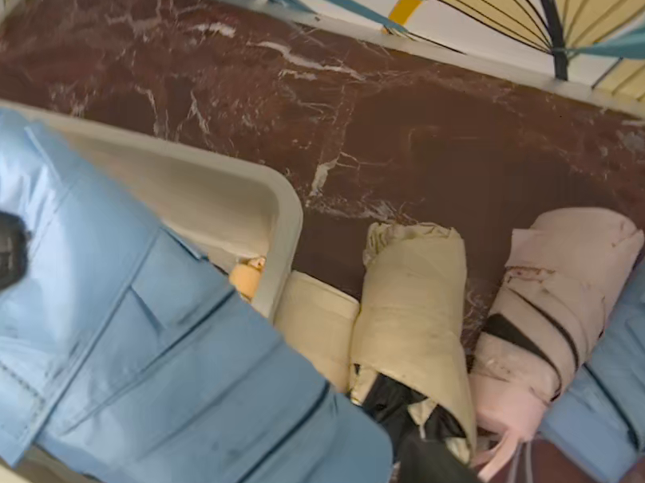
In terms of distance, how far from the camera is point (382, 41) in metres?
0.595

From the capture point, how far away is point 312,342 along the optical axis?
0.406 metres

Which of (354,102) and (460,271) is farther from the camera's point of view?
(354,102)

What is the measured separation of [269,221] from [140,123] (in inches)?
9.78

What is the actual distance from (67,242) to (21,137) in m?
0.031

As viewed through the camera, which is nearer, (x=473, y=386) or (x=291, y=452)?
(x=291, y=452)

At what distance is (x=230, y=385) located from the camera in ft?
0.512

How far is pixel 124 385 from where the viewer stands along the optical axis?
142 millimetres

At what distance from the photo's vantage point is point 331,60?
0.568 m

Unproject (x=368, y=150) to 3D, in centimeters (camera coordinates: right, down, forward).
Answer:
(3.7, -8.0, 52.5)

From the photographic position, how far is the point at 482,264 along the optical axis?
1.586 ft

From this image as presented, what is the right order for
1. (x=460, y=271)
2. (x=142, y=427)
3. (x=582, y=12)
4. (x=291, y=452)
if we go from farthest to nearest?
(x=582, y=12), (x=460, y=271), (x=291, y=452), (x=142, y=427)

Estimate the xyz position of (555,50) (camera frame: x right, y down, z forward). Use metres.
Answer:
(0.202, -0.167, 0.558)

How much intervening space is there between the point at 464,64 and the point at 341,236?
0.715 ft

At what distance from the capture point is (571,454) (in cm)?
42.0

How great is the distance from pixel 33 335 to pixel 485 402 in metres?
0.322

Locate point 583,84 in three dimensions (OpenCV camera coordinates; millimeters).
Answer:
(228, -140, 576)

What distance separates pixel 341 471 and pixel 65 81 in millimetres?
537

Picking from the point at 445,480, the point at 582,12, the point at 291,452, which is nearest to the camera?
the point at 445,480

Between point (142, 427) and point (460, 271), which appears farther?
point (460, 271)

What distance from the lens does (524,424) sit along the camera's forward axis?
392 mm

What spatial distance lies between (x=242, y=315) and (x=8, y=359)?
67 millimetres

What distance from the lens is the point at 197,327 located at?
0.151 meters
